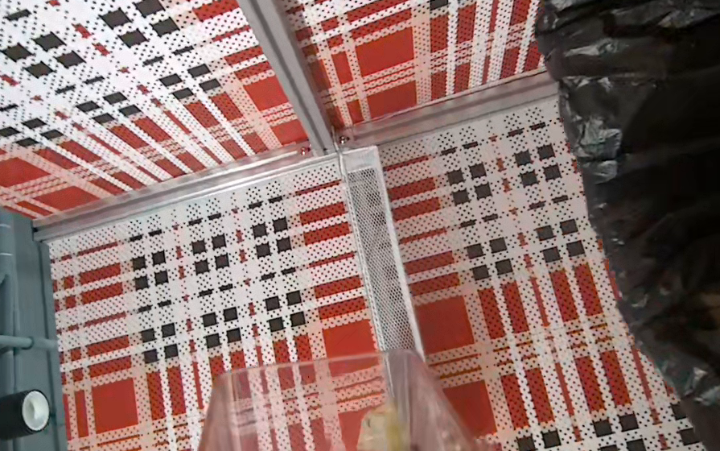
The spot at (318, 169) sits 86.7 centimetres from the camera.
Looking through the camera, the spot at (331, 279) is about 82.4 centimetres away.
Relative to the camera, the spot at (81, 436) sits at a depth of 81.3 centimetres.
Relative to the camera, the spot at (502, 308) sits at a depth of 78.5 centimetres.
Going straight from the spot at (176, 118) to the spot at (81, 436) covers 49.2 centimetres.
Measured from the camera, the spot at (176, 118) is 70.0 centimetres away.
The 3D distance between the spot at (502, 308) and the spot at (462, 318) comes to 5.9 centimetres.
